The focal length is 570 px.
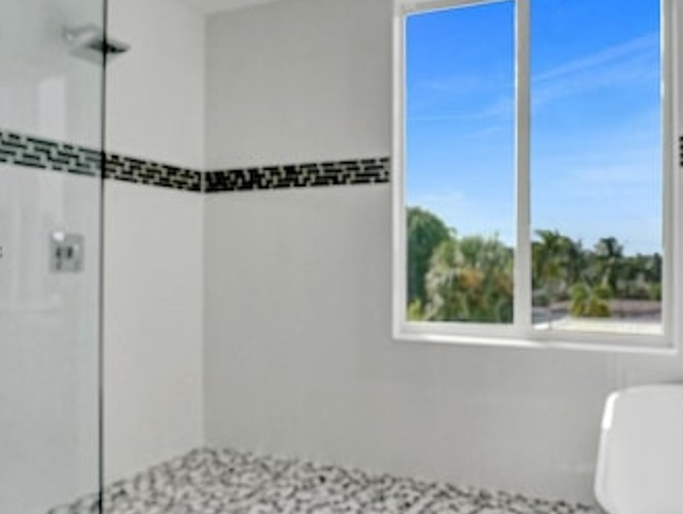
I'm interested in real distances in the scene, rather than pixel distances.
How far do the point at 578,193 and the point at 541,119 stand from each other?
0.42m

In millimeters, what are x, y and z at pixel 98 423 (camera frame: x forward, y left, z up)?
(1720, 686, -478)

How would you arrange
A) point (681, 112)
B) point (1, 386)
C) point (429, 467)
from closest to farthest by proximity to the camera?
point (1, 386) → point (681, 112) → point (429, 467)

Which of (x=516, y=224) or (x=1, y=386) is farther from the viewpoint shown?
(x=516, y=224)

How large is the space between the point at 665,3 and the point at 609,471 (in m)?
2.12

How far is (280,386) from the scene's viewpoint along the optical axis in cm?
328

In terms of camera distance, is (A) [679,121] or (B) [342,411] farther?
(B) [342,411]

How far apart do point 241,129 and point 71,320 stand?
1.74m

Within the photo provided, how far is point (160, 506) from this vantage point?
8.83 ft

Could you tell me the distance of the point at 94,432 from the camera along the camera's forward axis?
194cm

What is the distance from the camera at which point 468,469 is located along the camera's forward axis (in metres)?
2.76

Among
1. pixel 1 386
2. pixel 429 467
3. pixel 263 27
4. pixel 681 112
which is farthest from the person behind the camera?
pixel 263 27

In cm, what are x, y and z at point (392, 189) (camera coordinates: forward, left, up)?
(298, -28, 35)

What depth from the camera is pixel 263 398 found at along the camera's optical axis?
334 centimetres

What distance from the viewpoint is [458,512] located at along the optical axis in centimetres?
249

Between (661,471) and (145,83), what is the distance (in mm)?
3083

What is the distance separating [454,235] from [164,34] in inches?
77.9

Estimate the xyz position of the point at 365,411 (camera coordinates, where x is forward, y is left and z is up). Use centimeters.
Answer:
(303, -14, -82)

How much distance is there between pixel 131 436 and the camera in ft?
10.2

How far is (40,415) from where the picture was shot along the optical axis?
6.53ft

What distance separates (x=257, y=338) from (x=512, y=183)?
5.52 feet

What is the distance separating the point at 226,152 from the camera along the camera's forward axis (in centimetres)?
350
